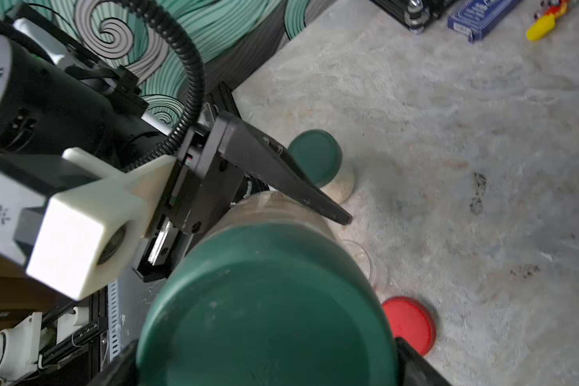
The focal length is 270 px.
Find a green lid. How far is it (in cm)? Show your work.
Location: (267, 349)
Opposite edges: (142, 331), (390, 331)
Span in pixels = 390 - 142 = 248 px
Actual span ≈ 7.3 cm
Distance = focal length * actual span / span in pixels = 270 * 7.3 / 248 = 7.9 cm
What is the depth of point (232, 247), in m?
0.078
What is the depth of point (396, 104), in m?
0.455
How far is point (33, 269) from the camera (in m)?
0.088
